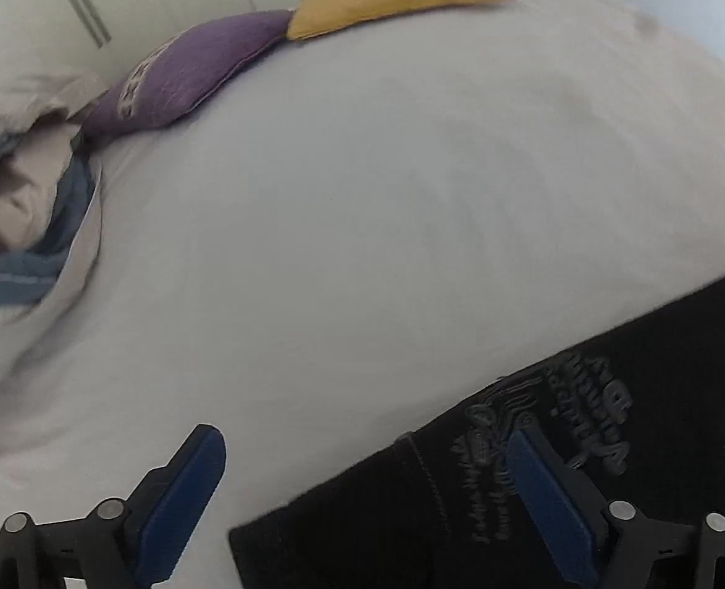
Who's closer to the camera, pixel (390, 220) or pixel (545, 252)?
a: pixel (390, 220) b: pixel (545, 252)
b

Which is further off, pixel (109, 167) or pixel (75, 294)?
a: pixel (75, 294) b: pixel (109, 167)
b

Work out whether pixel (56, 342) or pixel (522, 248) is the more distant one.
a: pixel (522, 248) b: pixel (56, 342)
b

Could you estimate how far pixel (597, 218) is from the camera?
a: 16.2 cm b: 23.2 cm c: 33.2 cm d: 47.5 cm
c

Can you measure pixel (522, 248) to pixel (545, 252)?
2.2 cm

Determine the distance from pixel (75, 294) to pixel (109, 167).
a: 47.3 cm b: 102.1 cm c: 21.9 cm
a

How far do you reckon pixel (56, 342) is from pixel (597, 218)?
a: 78.4 cm b: 50.3 cm
a

